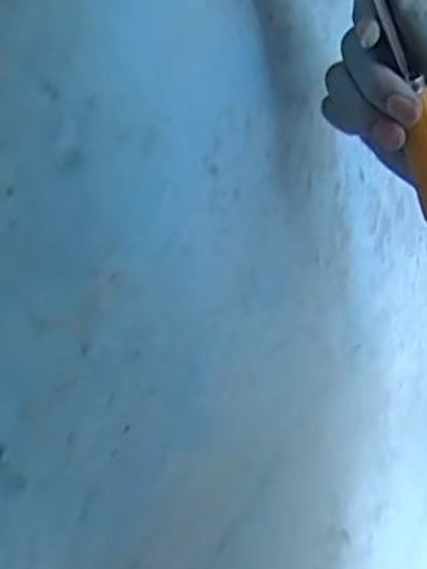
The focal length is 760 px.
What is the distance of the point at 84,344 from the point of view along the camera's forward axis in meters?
0.307

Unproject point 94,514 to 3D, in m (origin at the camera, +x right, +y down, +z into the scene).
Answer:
(-0.052, 0.101, 0.337)

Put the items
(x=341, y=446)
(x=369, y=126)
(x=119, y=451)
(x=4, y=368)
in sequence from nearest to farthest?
(x=4, y=368) < (x=119, y=451) < (x=369, y=126) < (x=341, y=446)

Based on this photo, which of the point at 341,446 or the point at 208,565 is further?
the point at 341,446

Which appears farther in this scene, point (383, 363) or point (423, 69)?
point (383, 363)

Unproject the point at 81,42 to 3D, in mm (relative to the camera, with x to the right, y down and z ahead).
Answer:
(-47, -87, 277)

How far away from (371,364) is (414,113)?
322 mm

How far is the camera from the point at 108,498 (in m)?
0.344

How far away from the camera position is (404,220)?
65.1 cm

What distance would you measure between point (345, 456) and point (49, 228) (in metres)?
0.432

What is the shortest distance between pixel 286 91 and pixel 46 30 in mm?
189

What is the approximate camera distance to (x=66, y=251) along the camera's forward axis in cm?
28.6

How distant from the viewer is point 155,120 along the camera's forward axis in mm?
319

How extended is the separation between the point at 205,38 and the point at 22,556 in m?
0.231

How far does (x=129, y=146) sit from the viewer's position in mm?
304

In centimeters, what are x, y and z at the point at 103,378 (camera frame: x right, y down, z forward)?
(-4.6, 4.0, 32.3)

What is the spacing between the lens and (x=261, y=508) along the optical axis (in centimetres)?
49.7

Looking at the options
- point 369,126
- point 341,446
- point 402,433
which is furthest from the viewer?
point 402,433

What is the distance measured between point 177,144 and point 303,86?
13.4 cm

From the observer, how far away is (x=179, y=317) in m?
0.369

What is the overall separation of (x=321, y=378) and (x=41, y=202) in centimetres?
32.8

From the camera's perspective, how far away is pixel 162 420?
374mm

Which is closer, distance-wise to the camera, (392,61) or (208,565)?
(392,61)
